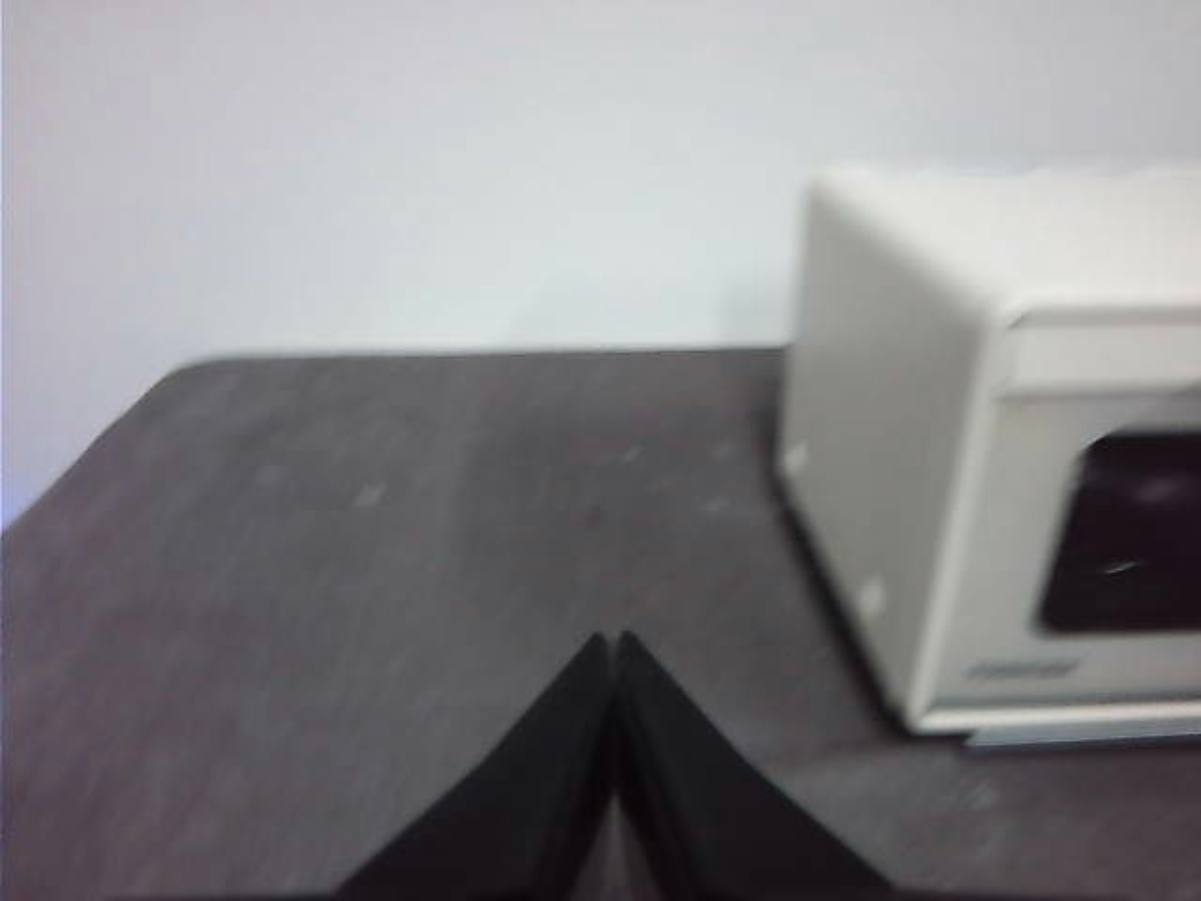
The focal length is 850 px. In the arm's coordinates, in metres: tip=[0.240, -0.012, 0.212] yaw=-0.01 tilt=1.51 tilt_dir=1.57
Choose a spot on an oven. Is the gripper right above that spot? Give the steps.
Oven: at (901, 432)
Where the gripper would land: below the image
Gap right in the image ≈ 0.105 m
Gap up in the image ≈ 0.195 m
Image right, in the arm's axes = (cos(yaw), sin(yaw)) = (cos(-0.01), sin(-0.01)) = (1.000, -0.010)
Image up, in the arm's axes = (-sin(yaw), cos(yaw)) = (0.010, 1.000)
Move = gap right * image right + gap up * image up = 0.105 * (1.000, -0.010) + 0.195 * (0.010, 1.000) = (0.107, 0.194) m
Target = tip + move = (0.240, -0.012) + (0.107, 0.194) = (0.347, 0.182) m
Distance to move = sqrt(0.107^2 + 0.194^2) = 0.222 m
Lined up (within 0.02 m)? 0.222 >= 0.02, so no
